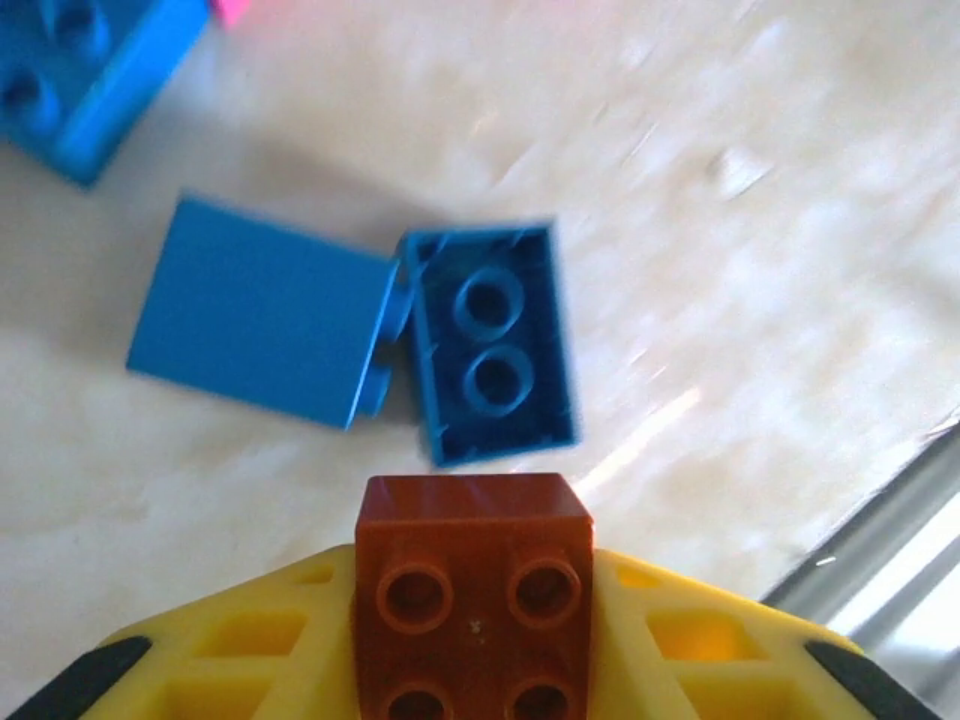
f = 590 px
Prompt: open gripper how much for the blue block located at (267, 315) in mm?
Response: 38

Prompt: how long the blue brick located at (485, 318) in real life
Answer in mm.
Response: 47

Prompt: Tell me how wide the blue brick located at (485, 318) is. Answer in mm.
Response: 31

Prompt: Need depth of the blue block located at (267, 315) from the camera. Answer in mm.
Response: 102

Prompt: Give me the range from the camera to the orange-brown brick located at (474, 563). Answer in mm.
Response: 79

